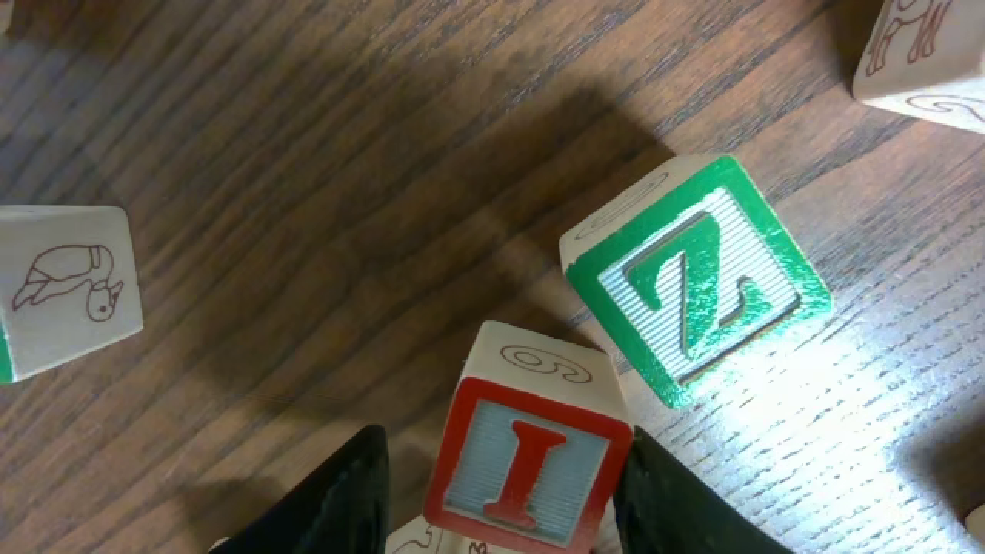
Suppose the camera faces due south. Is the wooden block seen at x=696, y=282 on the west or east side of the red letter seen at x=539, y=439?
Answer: West
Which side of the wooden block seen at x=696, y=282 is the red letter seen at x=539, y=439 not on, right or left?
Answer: Right
